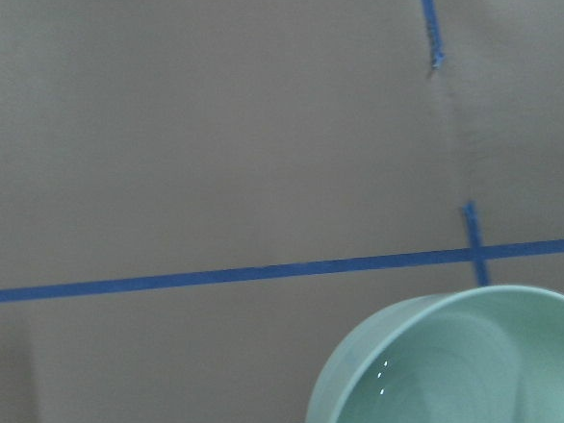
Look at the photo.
Operator: Roughly how far is pixel (425, 243) from pixel (362, 260) in the actual scene in inches? A rough figure will do. Return JSON.
Robot: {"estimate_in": 2}
Operator: From this vantage point, how far off is pixel (362, 260) in inches? A rough figure will do. Return JSON.
Robot: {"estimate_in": 14}
Operator: Estimate the camera's range to pixel (425, 243). (Unit: inches) A rough figure will do. Return JSON.
Robot: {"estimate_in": 14}
Operator: How far back from the lens is pixel (298, 81) in inches? A rough figure will do. Return JSON.
Robot: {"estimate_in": 15}
